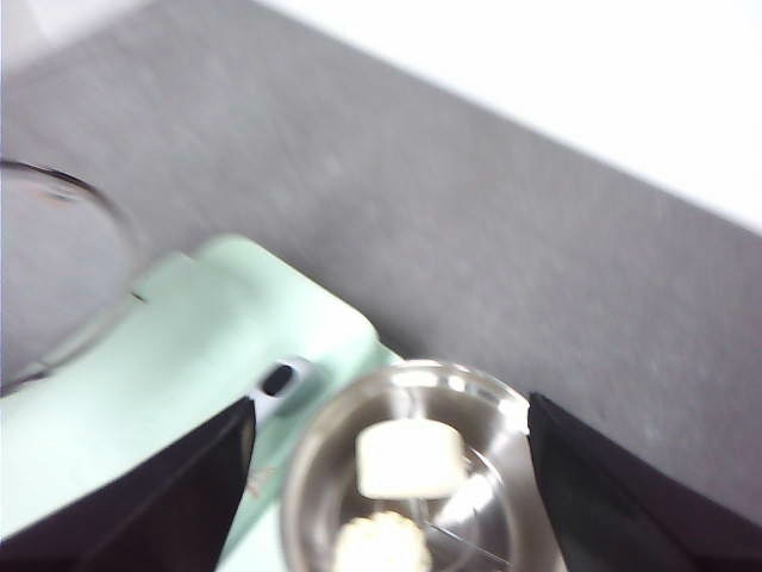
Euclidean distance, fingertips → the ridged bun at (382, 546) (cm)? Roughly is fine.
19 centimeters away.
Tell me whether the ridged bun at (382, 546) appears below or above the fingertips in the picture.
The ridged bun at (382, 546) appears below the fingertips in the picture.
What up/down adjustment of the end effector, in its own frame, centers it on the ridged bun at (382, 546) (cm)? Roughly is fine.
You'd move 15 centimeters down.
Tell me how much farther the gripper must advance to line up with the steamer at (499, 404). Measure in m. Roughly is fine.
Estimated 0.15 meters.
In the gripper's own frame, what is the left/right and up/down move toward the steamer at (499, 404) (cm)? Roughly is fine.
Move the gripper 6 centimeters right and 10 centimeters down.
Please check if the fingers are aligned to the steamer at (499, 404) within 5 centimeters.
no
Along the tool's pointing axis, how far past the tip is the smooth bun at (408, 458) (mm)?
Roughly 140 millimeters.
